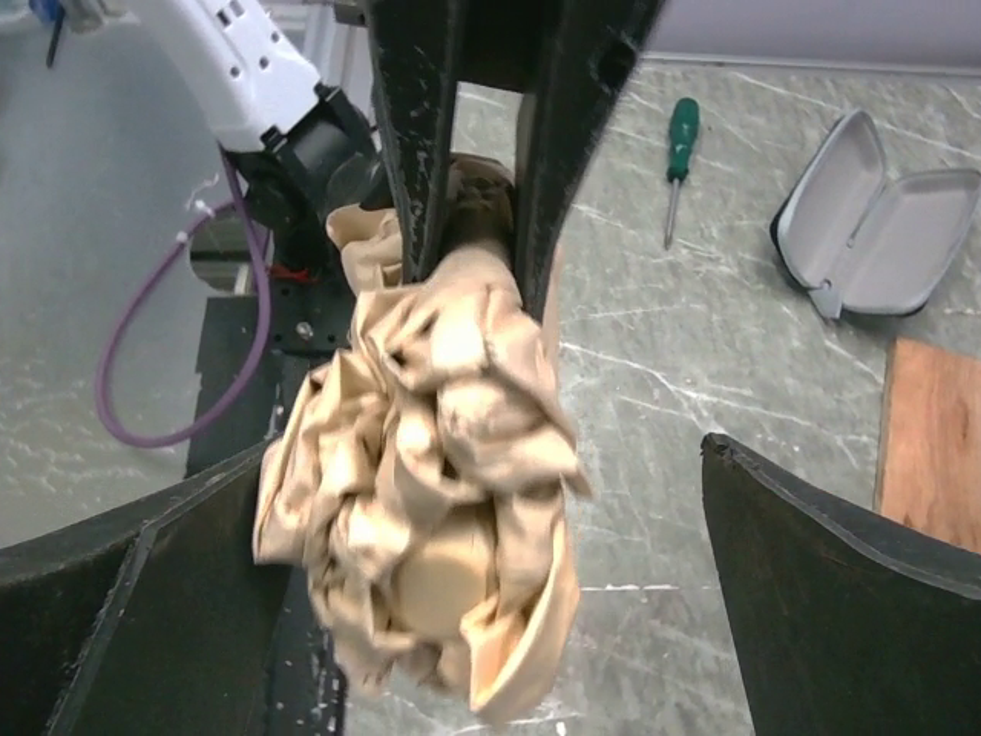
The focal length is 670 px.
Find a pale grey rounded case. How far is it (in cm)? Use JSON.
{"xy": [866, 230], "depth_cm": 60.0}
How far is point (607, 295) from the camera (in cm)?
55.4
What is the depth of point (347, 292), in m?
0.521
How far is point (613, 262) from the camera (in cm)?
56.7
